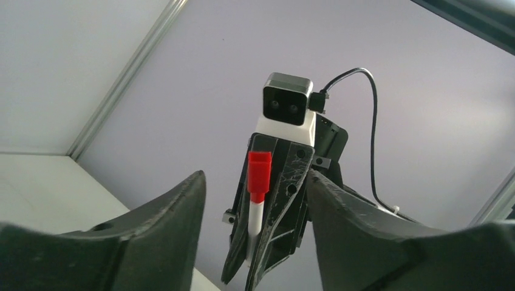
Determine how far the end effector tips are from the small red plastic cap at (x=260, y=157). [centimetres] 1.2 cm
